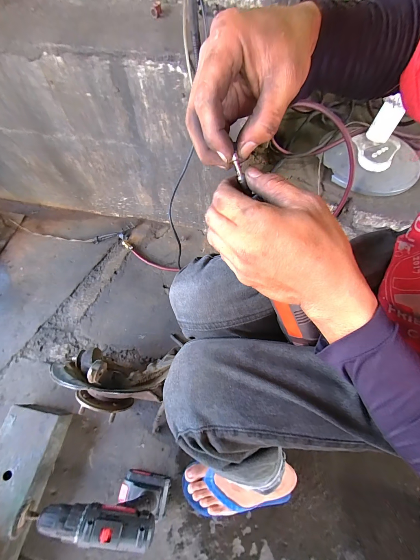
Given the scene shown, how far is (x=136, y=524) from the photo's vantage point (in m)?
0.382

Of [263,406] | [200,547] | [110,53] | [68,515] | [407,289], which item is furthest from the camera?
[200,547]

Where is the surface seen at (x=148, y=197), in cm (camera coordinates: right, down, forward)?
(-21.1, -28.3, 80.4)

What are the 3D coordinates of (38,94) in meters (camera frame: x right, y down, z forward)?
(-0.408, -0.443, 0.555)

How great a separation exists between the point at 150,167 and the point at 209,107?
576mm

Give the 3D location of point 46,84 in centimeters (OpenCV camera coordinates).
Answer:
(-37.4, -44.9, 53.4)

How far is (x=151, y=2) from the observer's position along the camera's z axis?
20.14 inches

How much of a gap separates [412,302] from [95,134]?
0.773m

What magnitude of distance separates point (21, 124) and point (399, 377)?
95.4cm

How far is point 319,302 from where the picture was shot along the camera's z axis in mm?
195

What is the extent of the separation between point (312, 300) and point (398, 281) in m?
0.183

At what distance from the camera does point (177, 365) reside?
0.893ft

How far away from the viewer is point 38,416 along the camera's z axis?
22.17 inches

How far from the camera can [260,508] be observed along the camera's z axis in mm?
517

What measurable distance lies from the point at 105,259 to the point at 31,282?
0.838ft

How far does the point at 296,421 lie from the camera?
242mm

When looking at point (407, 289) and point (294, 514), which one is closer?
point (407, 289)

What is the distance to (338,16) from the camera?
8.30 inches

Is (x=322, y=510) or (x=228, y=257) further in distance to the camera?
(x=322, y=510)

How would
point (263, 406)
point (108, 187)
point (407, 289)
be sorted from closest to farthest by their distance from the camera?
point (263, 406) → point (407, 289) → point (108, 187)

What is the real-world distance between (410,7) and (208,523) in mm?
905

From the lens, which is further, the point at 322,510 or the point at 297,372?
the point at 322,510

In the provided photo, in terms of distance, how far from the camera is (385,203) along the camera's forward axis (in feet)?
2.151
